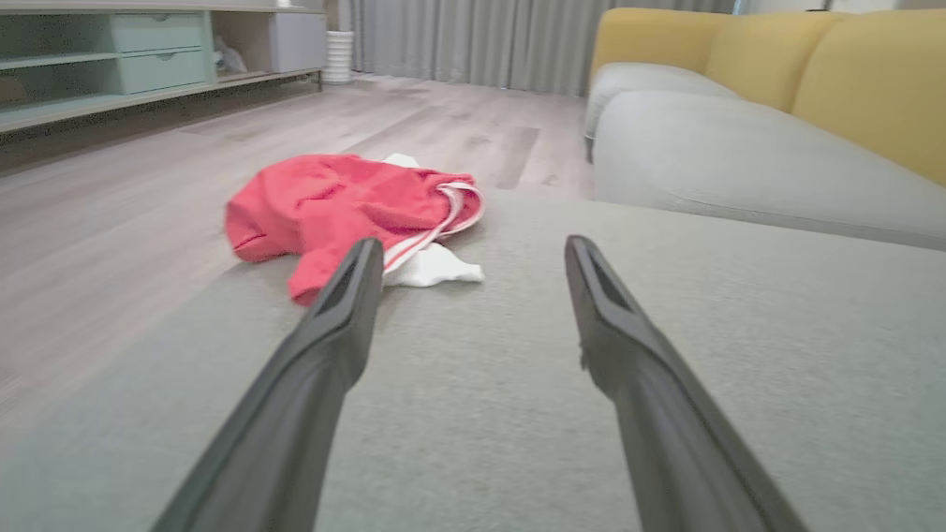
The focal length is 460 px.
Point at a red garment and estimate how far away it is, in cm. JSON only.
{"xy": [332, 216], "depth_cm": 30.4}
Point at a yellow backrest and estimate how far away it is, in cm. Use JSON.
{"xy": [935, 83], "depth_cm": 91.0}
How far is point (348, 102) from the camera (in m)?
2.757
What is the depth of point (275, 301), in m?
0.312
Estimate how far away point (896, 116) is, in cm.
101.3
